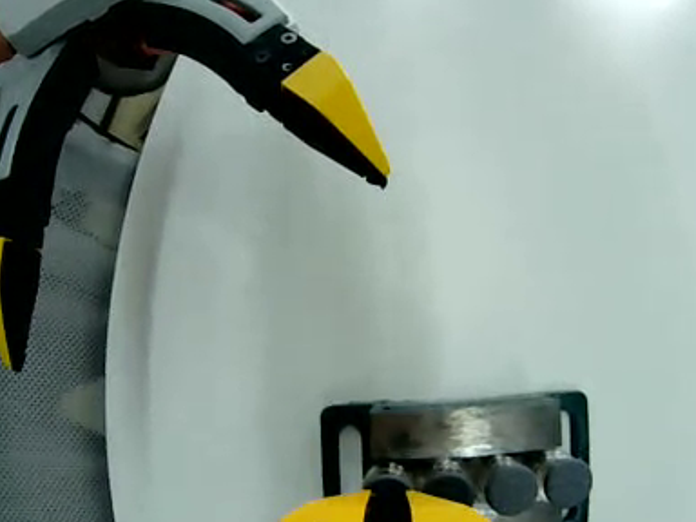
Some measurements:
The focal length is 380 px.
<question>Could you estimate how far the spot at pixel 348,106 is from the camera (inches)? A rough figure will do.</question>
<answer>5in</answer>
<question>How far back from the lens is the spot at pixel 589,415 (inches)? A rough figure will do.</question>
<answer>6in</answer>
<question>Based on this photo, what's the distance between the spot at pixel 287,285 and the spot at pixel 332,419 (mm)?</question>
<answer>78mm</answer>
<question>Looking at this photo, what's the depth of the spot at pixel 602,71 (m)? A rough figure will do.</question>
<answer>0.24m</answer>
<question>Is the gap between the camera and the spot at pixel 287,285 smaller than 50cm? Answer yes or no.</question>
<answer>yes</answer>
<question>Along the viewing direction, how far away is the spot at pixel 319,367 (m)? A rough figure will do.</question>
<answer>0.20m</answer>
